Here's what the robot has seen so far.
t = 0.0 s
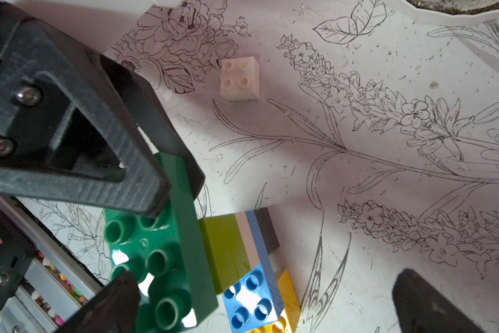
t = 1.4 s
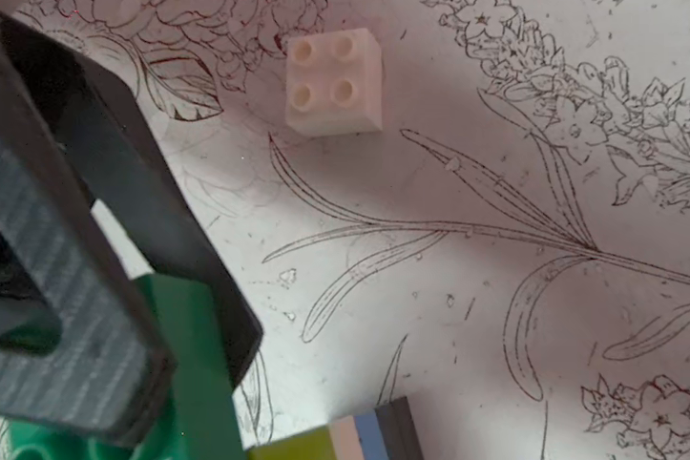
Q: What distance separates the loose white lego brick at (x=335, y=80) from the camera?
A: 236 millimeters
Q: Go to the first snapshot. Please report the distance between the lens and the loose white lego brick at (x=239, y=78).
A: 244 millimeters
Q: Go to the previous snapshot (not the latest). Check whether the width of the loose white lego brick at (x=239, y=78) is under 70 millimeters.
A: yes
